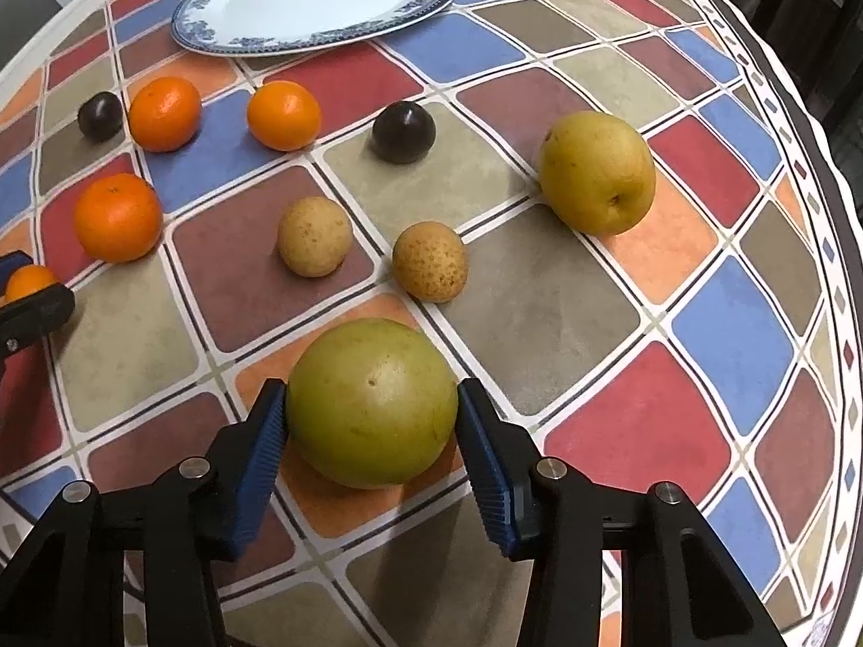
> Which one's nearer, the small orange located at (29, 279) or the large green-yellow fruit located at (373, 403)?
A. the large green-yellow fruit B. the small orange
A
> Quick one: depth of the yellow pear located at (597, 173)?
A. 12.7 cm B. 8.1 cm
A
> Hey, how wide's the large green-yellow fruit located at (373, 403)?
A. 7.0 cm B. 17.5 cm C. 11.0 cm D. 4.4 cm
D
